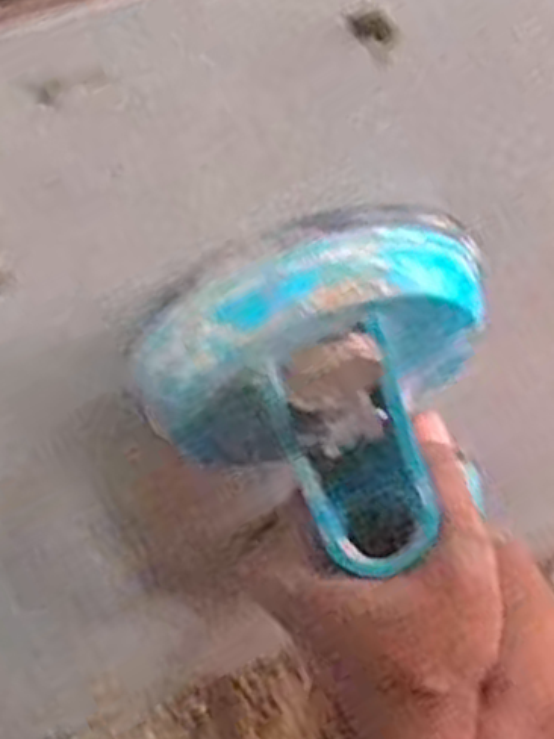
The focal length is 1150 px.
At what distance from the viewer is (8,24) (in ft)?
0.730

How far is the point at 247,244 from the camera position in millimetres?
302

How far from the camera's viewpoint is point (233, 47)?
24.1 cm

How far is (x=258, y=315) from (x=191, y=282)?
2.0 centimetres

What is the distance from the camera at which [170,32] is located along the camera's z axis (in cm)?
23.3

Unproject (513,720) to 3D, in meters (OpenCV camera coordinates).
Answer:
(0.087, 0.128, 0.414)

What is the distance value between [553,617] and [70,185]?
0.850ft

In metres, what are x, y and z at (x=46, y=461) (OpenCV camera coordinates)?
(-0.076, 0.030, 0.384)

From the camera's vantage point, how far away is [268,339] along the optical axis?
0.309 m

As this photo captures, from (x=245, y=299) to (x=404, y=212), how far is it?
0.051 m

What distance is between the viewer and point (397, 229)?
31.5 cm

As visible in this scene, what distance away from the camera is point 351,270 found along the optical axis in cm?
30.7

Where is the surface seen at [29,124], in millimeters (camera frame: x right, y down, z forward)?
(-51, -51, 243)

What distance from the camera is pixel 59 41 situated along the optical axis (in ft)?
0.747

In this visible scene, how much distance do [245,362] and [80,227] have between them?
0.060 metres

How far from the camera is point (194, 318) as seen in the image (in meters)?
0.312
